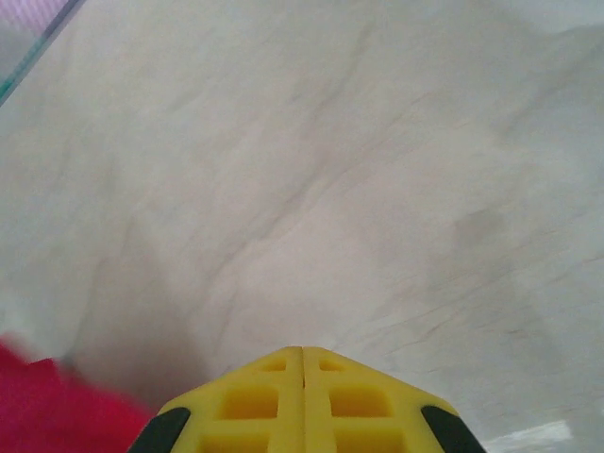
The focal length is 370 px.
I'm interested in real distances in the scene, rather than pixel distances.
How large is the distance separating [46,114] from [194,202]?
0.25 m

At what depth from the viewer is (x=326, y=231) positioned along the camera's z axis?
0.932 feet

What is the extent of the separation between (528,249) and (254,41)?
10.35 inches

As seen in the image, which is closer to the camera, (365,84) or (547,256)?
(547,256)

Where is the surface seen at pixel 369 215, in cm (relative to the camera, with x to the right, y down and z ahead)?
(5.2, -0.9, 27.0)

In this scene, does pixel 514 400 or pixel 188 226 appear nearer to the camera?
pixel 514 400

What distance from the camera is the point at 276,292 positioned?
302 millimetres

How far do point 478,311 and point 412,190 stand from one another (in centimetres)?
9.1

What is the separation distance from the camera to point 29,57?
46.5 centimetres

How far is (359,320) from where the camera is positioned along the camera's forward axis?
273 millimetres

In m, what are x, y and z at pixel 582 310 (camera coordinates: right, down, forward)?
(0.167, 0.049, 0.215)

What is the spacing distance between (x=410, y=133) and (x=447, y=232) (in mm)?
73

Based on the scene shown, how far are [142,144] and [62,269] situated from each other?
0.599 ft

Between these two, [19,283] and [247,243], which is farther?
[19,283]

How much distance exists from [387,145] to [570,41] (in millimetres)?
120

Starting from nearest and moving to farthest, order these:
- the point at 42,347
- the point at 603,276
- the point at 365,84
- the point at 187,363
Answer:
1. the point at 603,276
2. the point at 365,84
3. the point at 187,363
4. the point at 42,347

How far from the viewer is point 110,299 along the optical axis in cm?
38.7

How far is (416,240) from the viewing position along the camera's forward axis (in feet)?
0.84

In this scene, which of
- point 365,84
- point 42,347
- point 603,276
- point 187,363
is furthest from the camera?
point 42,347

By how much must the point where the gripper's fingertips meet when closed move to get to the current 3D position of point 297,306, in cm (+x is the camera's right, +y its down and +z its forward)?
(-0.1, 2.7, 20.1)

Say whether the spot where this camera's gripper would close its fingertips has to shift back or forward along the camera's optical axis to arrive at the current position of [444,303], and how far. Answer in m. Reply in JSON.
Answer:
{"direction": "forward", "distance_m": 0.155}

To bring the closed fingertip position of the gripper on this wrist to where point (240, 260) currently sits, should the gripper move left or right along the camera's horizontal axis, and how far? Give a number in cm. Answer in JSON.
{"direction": "left", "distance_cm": 5.1}

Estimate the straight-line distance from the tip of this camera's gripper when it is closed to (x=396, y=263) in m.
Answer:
0.18

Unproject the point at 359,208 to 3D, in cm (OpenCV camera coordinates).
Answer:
(4.5, -1.4, 27.3)

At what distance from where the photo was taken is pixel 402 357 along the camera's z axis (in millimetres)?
259

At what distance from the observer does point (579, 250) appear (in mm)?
215

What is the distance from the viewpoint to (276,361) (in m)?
0.08
